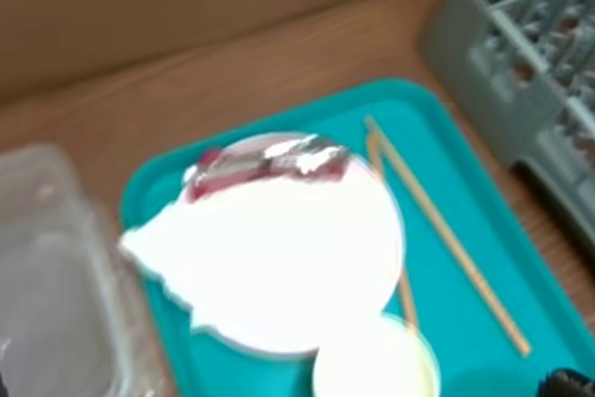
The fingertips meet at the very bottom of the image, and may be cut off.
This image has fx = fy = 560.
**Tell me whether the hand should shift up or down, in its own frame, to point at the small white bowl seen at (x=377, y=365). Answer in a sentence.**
To aim directly at the small white bowl seen at (x=377, y=365), the end effector must shift, in its own frame, down.

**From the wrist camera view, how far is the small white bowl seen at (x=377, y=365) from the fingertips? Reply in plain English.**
Straight-line range from the fingertips to the small white bowl seen at (x=377, y=365): 27 cm.

